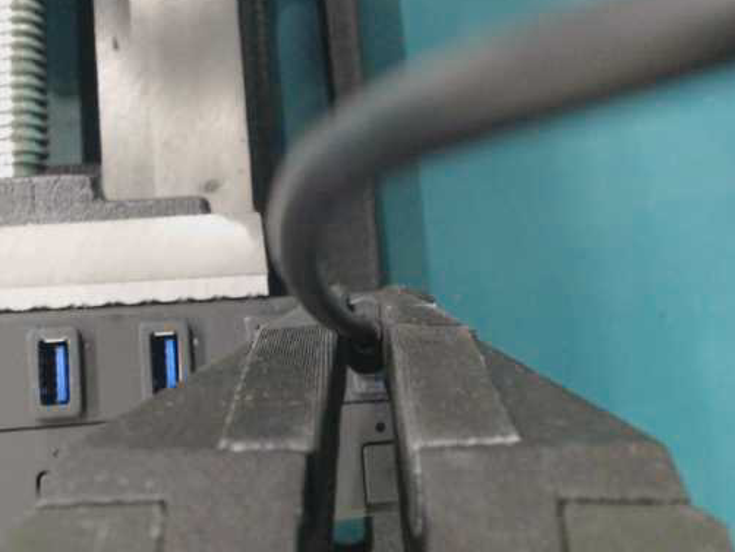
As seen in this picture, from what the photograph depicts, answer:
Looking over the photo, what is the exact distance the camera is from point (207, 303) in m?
0.19

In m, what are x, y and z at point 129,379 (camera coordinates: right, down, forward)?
(-0.046, 0.020, 0.182)

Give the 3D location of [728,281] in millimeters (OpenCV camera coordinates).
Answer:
(100, 2, 262)

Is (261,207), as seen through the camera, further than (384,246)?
No

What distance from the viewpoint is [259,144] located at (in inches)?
9.11

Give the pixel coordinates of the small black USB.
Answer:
(363, 349)

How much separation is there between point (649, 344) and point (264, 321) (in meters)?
0.12

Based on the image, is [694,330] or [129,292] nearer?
[129,292]

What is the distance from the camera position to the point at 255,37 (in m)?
0.24

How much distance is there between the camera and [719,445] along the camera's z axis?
25.3cm

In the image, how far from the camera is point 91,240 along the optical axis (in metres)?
0.19

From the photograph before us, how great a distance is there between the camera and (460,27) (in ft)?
0.88

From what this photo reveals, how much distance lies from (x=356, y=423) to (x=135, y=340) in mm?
47

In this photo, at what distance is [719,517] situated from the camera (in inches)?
9.85

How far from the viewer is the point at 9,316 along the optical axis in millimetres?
182

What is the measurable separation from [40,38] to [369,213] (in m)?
0.09

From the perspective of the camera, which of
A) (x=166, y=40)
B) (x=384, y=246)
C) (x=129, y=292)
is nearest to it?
(x=129, y=292)

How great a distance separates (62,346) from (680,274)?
0.17 m
